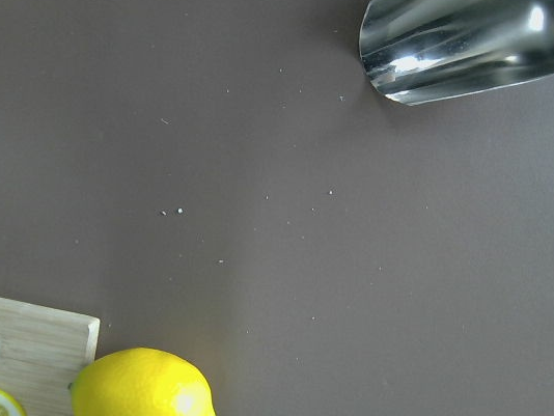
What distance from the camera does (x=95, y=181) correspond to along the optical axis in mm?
332

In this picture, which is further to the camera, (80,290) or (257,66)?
(80,290)

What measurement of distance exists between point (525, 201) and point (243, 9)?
230 mm

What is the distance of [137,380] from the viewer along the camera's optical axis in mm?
290

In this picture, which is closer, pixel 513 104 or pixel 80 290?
pixel 513 104

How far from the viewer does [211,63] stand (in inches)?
12.62

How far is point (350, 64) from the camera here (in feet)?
1.039

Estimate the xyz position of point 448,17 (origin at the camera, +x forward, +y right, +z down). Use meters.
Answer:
(0.288, 0.105, -0.117)

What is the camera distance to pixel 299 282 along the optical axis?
0.334 metres

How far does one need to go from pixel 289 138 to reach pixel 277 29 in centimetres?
7.2

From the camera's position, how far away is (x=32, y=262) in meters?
0.339

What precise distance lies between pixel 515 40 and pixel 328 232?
166 millimetres

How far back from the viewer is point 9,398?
1.095 ft

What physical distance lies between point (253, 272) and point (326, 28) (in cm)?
17.2

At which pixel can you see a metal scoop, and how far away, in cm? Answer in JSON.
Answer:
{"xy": [485, 19], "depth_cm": 28.5}

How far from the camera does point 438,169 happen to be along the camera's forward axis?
32.2 centimetres

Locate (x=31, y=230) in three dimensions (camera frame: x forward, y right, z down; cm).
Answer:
(33.7, -17.0, 1.6)
